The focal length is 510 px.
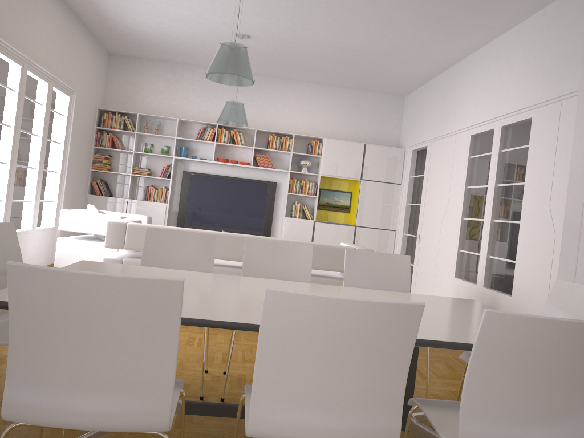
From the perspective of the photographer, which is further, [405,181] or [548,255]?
[405,181]

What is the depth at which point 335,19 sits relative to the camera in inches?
241

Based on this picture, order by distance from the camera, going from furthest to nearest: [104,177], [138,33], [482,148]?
[104,177] > [138,33] > [482,148]

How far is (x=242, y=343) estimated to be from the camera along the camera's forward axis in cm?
421

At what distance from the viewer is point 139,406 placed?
4.78ft

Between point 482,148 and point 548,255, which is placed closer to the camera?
point 548,255

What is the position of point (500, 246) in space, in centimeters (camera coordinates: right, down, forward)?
(229, 41, 556)

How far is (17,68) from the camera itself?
5.53 m

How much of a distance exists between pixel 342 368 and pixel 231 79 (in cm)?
373

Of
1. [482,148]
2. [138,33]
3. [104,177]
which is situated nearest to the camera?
[482,148]

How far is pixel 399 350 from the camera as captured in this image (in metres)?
1.52

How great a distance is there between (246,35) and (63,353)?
6278 mm

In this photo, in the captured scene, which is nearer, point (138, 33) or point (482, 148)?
point (482, 148)

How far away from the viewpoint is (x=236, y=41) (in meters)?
7.36

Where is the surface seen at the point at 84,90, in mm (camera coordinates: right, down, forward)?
(-3166, -1789, 7701)

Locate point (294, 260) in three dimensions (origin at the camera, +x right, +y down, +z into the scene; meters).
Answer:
(0.02, 0.36, 3.48)

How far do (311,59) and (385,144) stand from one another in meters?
2.41

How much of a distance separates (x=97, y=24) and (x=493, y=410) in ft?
24.5

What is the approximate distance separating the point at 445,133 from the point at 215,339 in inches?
183

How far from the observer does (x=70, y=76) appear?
7.05 meters

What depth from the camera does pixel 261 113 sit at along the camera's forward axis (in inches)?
360

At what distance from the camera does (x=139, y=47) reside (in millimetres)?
8219

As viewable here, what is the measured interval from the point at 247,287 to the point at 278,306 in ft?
4.08
